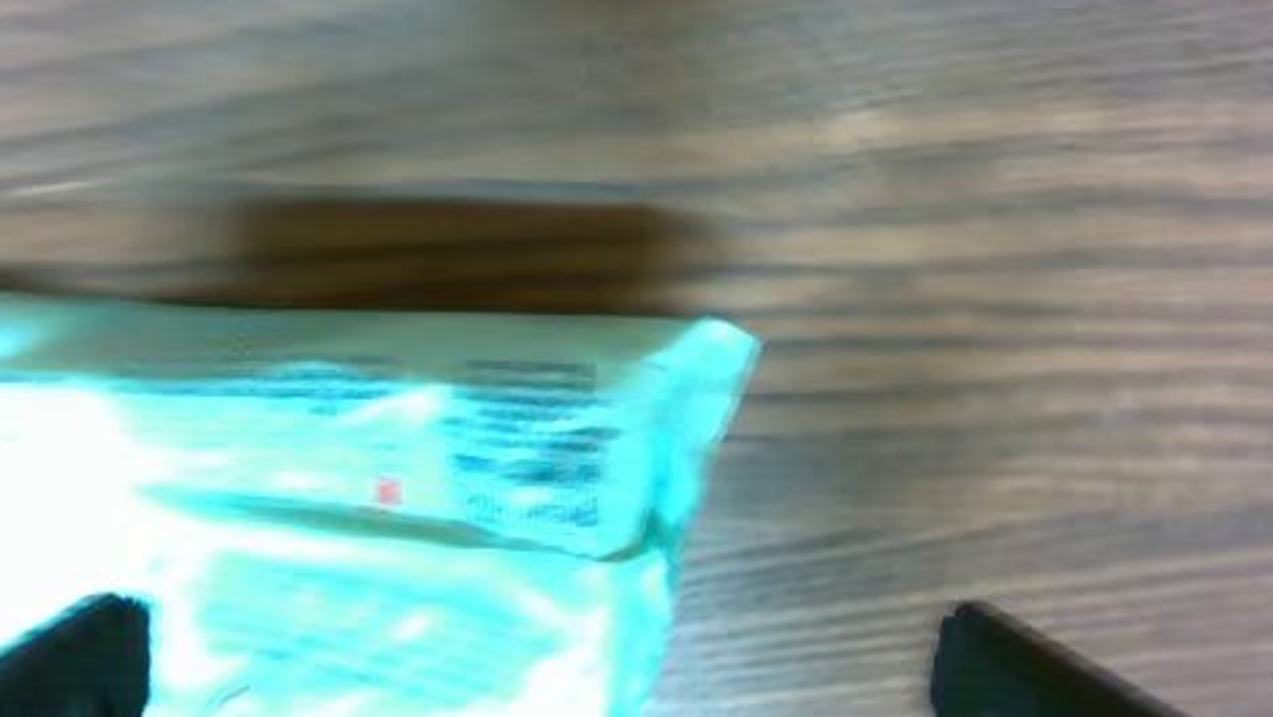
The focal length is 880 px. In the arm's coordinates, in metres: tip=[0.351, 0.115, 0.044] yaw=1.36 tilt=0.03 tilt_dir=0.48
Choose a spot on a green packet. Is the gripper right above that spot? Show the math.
Green packet: pixel (386, 490)
Where the gripper would land: (542, 523)
Error right in the image ≈ -0.020 m
Error up in the image ≈ 0.003 m
Image right, in the arm's axes = (cos(yaw), sin(yaw)) = (cos(1.36), sin(1.36)) = (0.209, 0.978)
Image up, in the arm's axes = (-sin(yaw), cos(yaw)) = (-0.978, 0.209)
Move = error right · image right + error up · image up = -0.020 · (0.209, 0.978) + 0.003 · (-0.978, 0.209) = (-0.007, -0.019) m
New position = tip + move = (0.351, 0.115) + (-0.007, -0.019) = (0.344, 0.096) m
Length of the move = √((-0.007)² + (-0.019)²) = 0.02025 m
Lined up (within 0.02 m)? 0.02025 ≥ 0.02, so no
